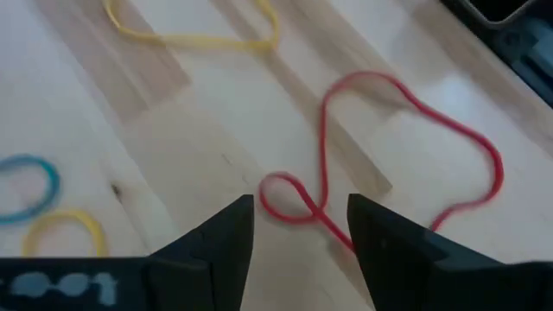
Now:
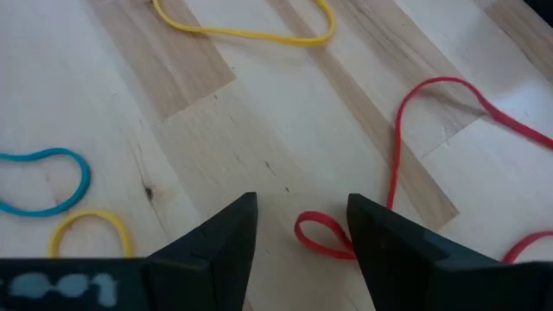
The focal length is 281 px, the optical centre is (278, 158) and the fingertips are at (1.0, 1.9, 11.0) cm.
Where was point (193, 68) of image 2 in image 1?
[150, 74]
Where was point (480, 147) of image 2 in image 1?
[406, 133]
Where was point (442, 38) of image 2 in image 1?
[375, 37]
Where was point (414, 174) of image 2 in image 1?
[350, 154]
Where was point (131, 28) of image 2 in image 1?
[89, 40]
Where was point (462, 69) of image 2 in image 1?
[394, 66]
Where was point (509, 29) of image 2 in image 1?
[432, 32]
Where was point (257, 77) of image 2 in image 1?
[210, 79]
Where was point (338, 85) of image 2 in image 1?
[284, 82]
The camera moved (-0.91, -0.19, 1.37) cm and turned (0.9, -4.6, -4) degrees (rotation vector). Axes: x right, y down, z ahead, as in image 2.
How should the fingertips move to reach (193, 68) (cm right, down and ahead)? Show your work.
In image 1: (150, 74)
Lens distortion: small
Corrected for the turn = (150, 74) rotated by (-0.9, 4.6, 4) degrees = (183, 74)
Disparity in x = 183 − 193 = -10 px
Pixels from centre = 183 − 278 = -95 px
Depth = (focal length × move right − pixels from centre × move ahead) / disparity = (281 × (-0.91) − (-95) × 1.37) / (-10) = (-255.71 − (-130.15)) / (-10) = -125.56 / (-10) = 12.6 cm
Right of the camera = (x − centre x) × depth / focal length = (193 − 278) × 12.6 / 281 = -3.8 cm
Down from the camera = (y − centre y) × depth / focal length = (68 − 158) × 12.6 / 281 = -4.0 cm
From the fingertips = (right, down, depth) − fingertips = (-3.8, -4.0, 12.6) − (1.0, 1.9, 11.0) = (-4.8, -5.9, 1.6) cm
Would the fingertips close on that exact spot? no
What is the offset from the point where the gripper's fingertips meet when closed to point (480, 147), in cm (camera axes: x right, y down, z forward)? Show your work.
In image 1: (406, 133)
Lens distortion: small
Corrected for the turn = (406, 133) rotated by (-0.9, 4.6, 4) degrees = (436, 147)
Disparity in x = 436 − 480 = -44 px
Pixels from centre = 436 − 278 = 158 px
Depth = (focal length × move right − pixels from centre × move ahead) / disparity = (281 × (-0.91) − 158 × 1.37) / (-44) = (-255.71 − 216.46) / (-44) = -472.17 / (-44) = 10.7 cm
Right of the camera = (x − centre x) × depth / focal length = (480 − 278) × 10.7 / 281 = 7.7 cm
Down from the camera = (y − centre y) × depth / focal length = (147 − 158) × 10.7 / 281 = -0.4 cm
From the fingertips = (right, down, depth) − fingertips = (7.7, -0.4, 10.7) − (1.0, 1.9, 11.0) = (6.7, -2.3, -0.3) cm
Would the fingertips close on that exact spot? no
